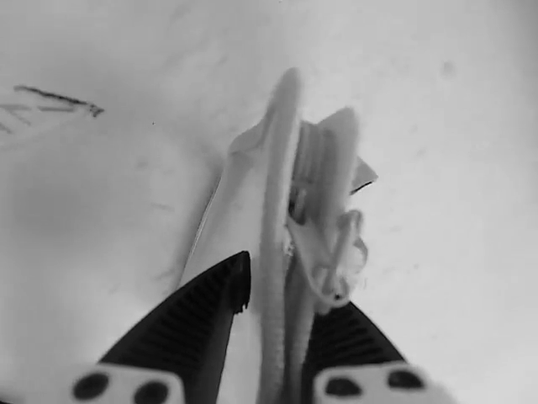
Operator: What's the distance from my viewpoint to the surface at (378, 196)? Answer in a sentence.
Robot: It's 317 millimetres away.
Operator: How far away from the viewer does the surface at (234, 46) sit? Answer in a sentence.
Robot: I'd say 273 millimetres.
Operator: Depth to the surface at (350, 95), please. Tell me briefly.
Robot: 301 millimetres.
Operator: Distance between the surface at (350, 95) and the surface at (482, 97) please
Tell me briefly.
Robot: Somewhere around 126 millimetres.
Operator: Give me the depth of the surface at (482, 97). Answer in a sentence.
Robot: It's 334 millimetres away.
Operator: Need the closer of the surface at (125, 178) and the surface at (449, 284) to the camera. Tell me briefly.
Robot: The surface at (125, 178).
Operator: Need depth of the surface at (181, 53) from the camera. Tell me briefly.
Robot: Depth: 264 millimetres.
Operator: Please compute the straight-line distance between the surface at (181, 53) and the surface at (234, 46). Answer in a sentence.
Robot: It's about 37 millimetres.
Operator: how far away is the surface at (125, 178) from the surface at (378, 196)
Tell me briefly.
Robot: Around 197 millimetres.
